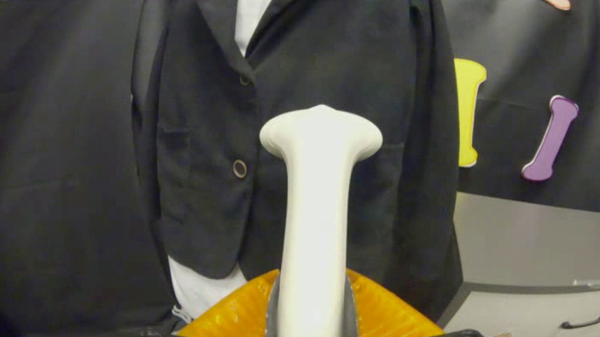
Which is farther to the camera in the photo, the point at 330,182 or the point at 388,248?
the point at 388,248

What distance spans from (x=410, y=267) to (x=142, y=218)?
1020 mm

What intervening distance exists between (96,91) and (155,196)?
2.092 ft

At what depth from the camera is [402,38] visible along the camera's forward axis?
26.0 centimetres

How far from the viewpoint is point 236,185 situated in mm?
340

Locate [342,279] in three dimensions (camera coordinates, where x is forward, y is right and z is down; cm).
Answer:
(11.6, 1.9, 5.8)

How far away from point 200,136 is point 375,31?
10.59 inches

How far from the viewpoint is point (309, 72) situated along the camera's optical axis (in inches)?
11.49

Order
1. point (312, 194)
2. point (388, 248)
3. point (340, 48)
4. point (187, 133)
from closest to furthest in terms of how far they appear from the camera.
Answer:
point (312, 194) < point (340, 48) < point (388, 248) < point (187, 133)

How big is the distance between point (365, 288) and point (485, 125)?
2.250ft

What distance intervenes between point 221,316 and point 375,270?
0.833 feet

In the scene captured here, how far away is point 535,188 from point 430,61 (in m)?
0.654

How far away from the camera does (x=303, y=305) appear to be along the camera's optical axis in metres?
0.102

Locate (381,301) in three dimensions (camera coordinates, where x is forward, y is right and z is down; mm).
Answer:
(103, 34, 67)

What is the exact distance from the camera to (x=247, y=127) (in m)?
0.326

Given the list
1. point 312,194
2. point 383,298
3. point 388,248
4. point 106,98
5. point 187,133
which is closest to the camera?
point 383,298

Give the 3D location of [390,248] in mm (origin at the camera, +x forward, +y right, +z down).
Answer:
(312, 110, 114)

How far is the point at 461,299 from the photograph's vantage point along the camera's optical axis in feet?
0.799

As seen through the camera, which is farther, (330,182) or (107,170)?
(107,170)

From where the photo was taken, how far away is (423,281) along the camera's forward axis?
0.311 metres

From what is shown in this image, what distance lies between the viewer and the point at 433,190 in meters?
0.294

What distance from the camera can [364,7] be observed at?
0.261 metres

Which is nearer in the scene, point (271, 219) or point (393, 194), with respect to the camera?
point (393, 194)
